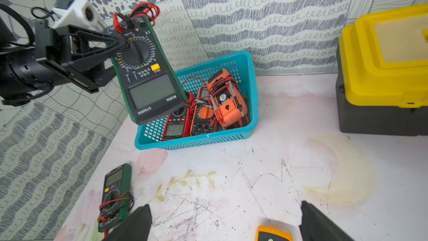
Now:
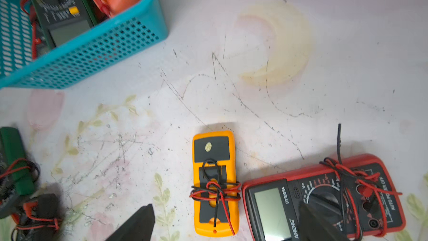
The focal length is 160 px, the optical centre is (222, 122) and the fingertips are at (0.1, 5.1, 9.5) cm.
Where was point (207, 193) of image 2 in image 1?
out of view
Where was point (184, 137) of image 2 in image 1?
[247, 222]
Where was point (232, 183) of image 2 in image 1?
out of view
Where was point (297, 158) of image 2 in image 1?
out of view
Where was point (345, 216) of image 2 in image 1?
out of view
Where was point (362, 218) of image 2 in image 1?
out of view
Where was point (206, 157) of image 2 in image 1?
out of view
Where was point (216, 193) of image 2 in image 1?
out of view
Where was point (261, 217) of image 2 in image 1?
out of view
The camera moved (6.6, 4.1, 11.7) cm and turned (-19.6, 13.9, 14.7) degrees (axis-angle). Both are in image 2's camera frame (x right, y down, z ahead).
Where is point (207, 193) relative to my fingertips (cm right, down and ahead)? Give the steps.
In image 1: out of view, so can't triangulate
Estimated depth: about 23.4 cm
Right of the camera: about -2.2 cm
Down from the camera: about 9.7 cm
From the fingertips = (right, down, depth) - fingertips = (-2.2, 9.7, 23.4) - (0.1, 5.1, 9.5) = (-2.3, 4.6, 13.9) cm
Between the fingers? no
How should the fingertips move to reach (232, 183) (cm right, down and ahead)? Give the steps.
In image 1: out of view, so can't triangulate
Estimated depth: about 23.1 cm
Right of the camera: about 1.4 cm
Down from the camera: about 8.2 cm
From the fingertips = (right, down, depth) - fingertips = (1.4, 8.2, 23.1) - (0.1, 5.1, 9.5) = (1.3, 3.1, 13.6) cm
Between the fingers? no
